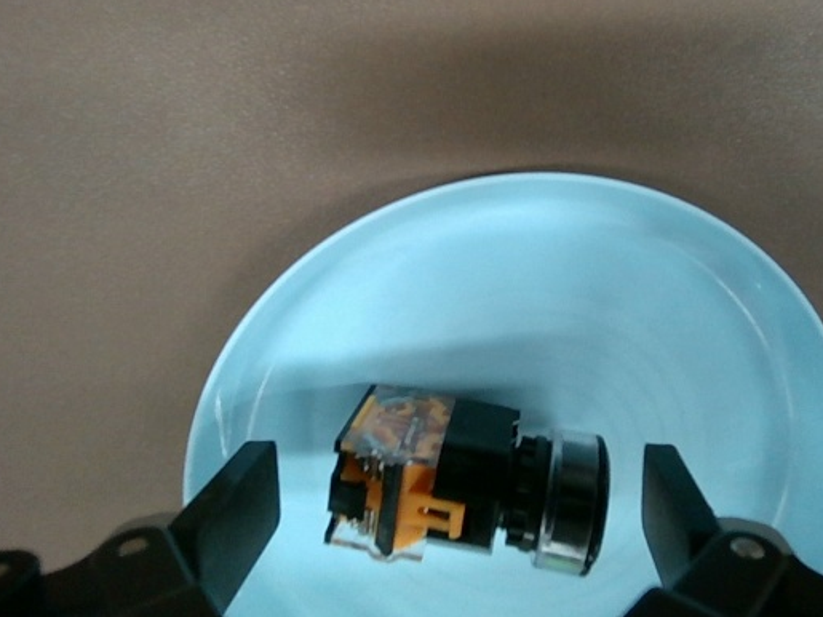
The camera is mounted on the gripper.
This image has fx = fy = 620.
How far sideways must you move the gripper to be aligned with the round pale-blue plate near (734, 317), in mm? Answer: 76 mm right
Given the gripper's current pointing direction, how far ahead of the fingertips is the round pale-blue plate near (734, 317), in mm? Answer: Approximately 12 mm
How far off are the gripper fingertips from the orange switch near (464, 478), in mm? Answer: Approximately 18 mm
